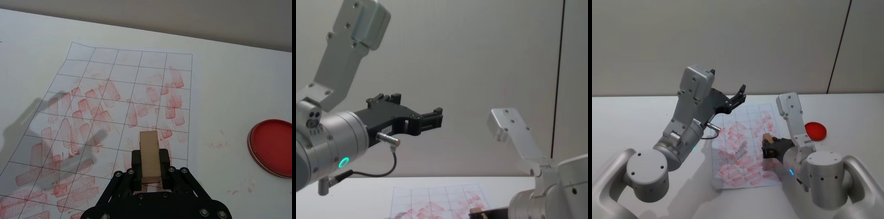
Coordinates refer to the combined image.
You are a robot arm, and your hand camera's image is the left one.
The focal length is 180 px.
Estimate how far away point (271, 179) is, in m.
0.192
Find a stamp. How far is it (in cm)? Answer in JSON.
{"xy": [150, 156], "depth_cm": 16.8}
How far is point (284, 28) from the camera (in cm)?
26.6
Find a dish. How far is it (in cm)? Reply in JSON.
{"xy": [273, 147], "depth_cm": 20.5}
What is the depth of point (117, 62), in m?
0.281
